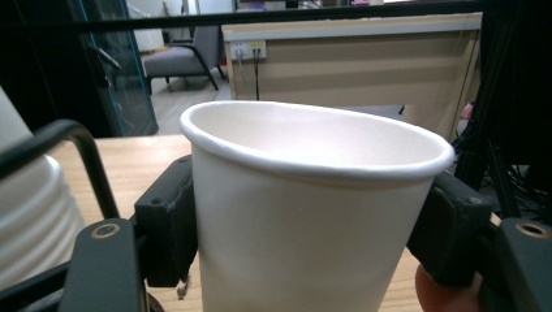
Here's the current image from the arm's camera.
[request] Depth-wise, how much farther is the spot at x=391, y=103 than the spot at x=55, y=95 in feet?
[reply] ~1.2ft.
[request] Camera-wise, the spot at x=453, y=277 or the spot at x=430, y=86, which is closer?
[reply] The spot at x=453, y=277.
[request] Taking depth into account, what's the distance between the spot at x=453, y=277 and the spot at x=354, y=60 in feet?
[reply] ~4.8ft.
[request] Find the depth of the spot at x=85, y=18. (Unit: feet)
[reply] ~4.1ft.
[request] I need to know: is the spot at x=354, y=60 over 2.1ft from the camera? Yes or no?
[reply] Yes.
